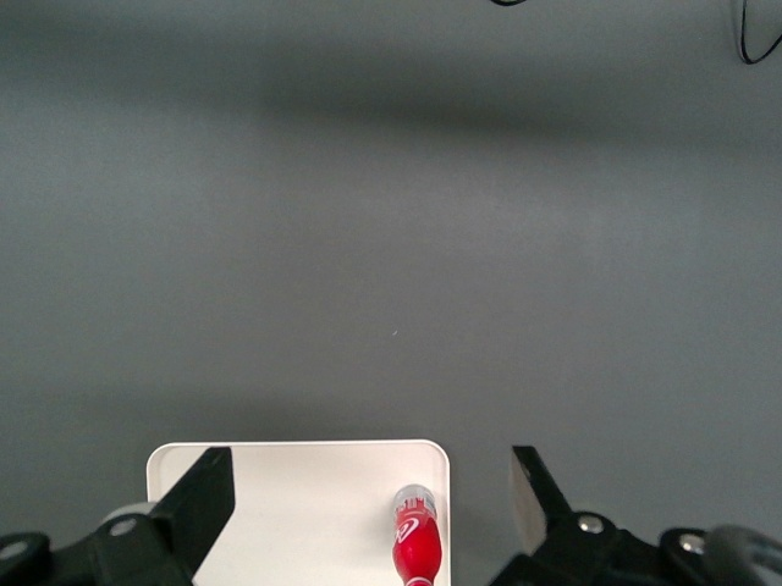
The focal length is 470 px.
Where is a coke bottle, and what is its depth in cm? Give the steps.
Location: (417, 552)
Edge pixels: (395, 535), (439, 535)
Span in pixels = 439 − 395 = 44 px
True span ≈ 4.7 cm
Depth = focal length × true span / span in pixels = 470 × 4.7 / 44 = 50.2 cm
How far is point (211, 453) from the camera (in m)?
0.139
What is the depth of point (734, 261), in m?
0.586
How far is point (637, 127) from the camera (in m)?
0.576
